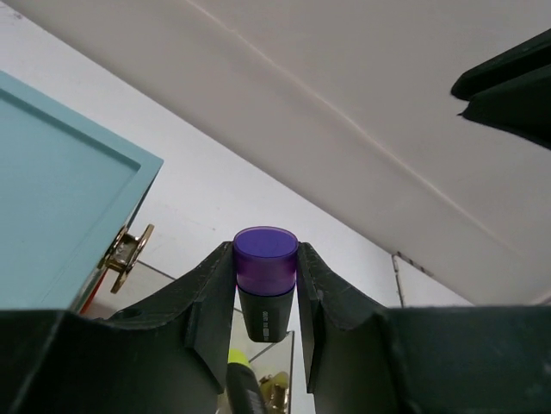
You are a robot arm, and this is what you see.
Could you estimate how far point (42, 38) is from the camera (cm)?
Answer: 44.0 centimeters
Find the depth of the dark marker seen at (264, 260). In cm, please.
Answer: 12.7 centimeters
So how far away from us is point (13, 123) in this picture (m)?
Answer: 0.144 meters
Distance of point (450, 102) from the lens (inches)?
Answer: 18.2 inches
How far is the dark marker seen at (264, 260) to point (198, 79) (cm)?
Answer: 43.2 centimeters
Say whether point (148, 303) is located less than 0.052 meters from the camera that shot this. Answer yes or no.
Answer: No
